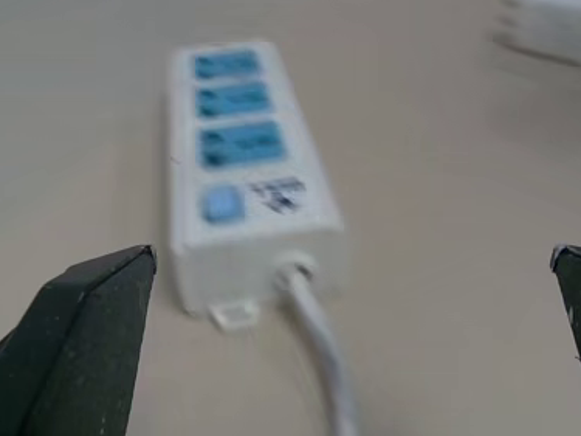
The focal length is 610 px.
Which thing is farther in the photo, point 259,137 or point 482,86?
point 482,86

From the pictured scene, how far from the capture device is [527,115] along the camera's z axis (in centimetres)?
30.5

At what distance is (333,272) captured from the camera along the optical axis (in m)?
0.208

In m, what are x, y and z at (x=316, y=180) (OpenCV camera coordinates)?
(0.009, -0.013, 0.211)

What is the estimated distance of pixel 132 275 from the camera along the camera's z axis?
0.092m

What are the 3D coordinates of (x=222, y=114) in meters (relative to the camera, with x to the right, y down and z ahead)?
(-0.028, -0.043, 0.254)

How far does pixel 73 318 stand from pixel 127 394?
0.073 ft

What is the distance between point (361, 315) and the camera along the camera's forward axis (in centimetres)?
20.5

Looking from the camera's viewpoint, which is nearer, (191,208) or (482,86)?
(191,208)

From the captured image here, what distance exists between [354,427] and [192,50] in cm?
20.9

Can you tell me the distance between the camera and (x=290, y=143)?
233mm

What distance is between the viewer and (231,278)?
20.2cm

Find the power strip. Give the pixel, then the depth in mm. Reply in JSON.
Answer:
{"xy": [247, 177], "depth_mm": 217}

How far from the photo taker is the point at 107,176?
11.26 inches

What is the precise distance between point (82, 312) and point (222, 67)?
231mm

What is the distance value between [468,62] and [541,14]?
48 mm

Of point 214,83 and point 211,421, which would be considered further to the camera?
point 214,83

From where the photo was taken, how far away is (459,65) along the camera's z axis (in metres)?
0.357
